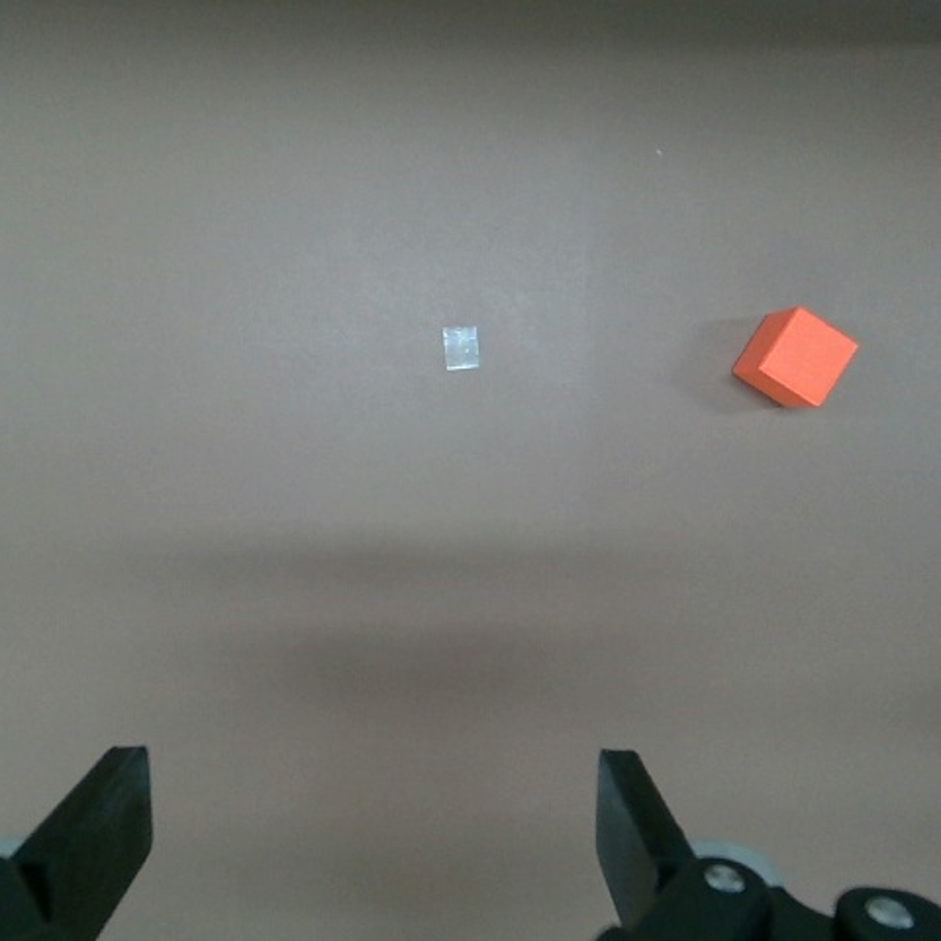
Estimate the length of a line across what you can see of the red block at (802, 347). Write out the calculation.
Actual size ≈ 6.1 cm
Opposite edges: (770, 397), (821, 318)
Apparent size = √((821 - 770)² + (397 - 318)²) = 94 px
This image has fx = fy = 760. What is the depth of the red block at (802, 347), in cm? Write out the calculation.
Distance = focal length × actual size / apparent size = 760 × 6.1 / 94 = 49.3 cm
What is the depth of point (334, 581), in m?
0.567
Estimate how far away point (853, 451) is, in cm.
55.4
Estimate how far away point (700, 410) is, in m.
0.552
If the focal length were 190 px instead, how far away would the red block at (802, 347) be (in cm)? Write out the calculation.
Distance = focal length × actual size / apparent size = 190 × 6.1 / 94 = 12.3 cm
